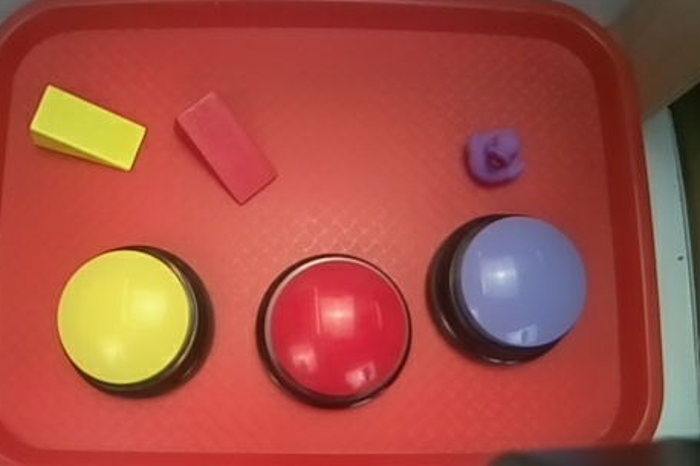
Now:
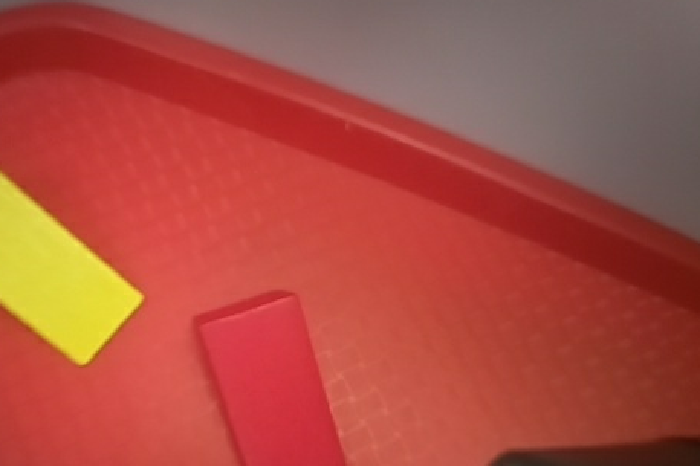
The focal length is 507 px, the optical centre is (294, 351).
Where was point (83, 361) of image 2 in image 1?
[128, 168]
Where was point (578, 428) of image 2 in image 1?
[394, 114]
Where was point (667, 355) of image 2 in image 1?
[436, 60]
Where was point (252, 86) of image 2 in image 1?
[160, 1]
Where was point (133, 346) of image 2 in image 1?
[150, 153]
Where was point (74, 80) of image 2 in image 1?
[66, 37]
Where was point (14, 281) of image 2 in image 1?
[82, 137]
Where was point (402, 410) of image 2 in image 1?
[295, 136]
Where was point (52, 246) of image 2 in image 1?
[93, 115]
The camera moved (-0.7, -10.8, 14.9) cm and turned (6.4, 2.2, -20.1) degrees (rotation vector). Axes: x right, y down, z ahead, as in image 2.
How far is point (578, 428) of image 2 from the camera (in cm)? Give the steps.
Same point in image 1: (394, 114)
Lens distortion: small
Without the rotation = (394, 114) rotated by (-6.4, -2.2, 20.1) degrees = (433, 223)
Parallax in y = 223 - 428 = -205 px
Pixels from centre = 223 - 351 = -128 px
Depth = (focal length × move down - pixels from centre × move ahead) / parallax = (507 × (-10.8) - (-128) × 14.9) / (-205) = (-5475.6 - (-1907.2)) / (-205) = -3568.4 / (-205) = 17.4 cm
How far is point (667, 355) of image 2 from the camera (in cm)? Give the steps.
Same point in image 1: (436, 60)
Lens distortion: too large to triangulate
Depth by eye ≈ 17.3 cm
